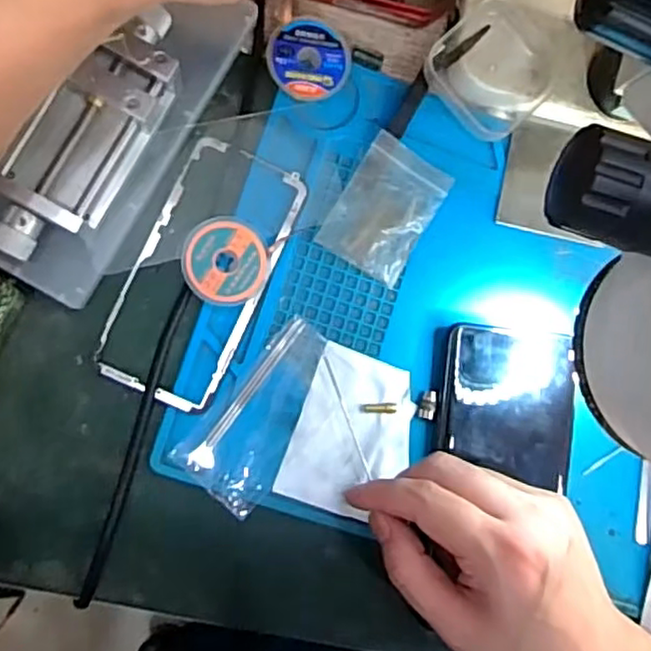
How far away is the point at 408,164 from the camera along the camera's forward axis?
380 mm

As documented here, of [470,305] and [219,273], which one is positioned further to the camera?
[470,305]

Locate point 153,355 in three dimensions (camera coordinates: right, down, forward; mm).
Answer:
(-92, 16, 356)

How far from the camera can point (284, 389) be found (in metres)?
0.364

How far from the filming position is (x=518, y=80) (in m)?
0.376

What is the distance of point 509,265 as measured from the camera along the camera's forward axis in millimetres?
394

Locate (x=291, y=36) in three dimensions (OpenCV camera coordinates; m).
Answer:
(-0.018, -0.157, 0.364)

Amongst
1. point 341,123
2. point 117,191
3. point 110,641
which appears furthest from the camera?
point 110,641

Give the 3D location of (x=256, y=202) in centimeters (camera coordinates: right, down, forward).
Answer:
(-3.8, -6.7, 36.6)

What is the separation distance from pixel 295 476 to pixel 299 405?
1.52 inches

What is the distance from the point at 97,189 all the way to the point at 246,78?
0.353ft

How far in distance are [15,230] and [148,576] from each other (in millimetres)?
187

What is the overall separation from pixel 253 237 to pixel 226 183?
0.036 metres

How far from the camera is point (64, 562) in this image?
34.2cm

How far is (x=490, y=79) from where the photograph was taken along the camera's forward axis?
37.5 centimetres

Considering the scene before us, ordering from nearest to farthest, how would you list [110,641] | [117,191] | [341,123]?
[117,191] < [341,123] < [110,641]

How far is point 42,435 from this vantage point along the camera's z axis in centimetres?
34.4

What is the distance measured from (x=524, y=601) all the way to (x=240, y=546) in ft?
0.506

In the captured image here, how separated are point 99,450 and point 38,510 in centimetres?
4.2

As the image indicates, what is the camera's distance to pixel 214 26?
0.349 metres

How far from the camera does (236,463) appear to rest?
0.357m

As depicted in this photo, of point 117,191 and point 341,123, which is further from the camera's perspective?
point 341,123
